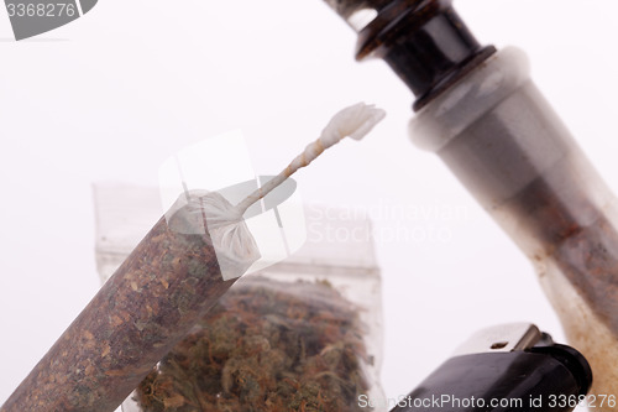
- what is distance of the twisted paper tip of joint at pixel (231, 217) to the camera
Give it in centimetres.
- 15.3 centimetres
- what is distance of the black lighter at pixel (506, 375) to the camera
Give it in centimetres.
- 17.0 centimetres
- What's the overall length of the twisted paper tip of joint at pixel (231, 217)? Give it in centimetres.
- 3.1 centimetres
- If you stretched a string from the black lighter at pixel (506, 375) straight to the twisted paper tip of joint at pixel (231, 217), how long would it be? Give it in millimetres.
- 54 millimetres
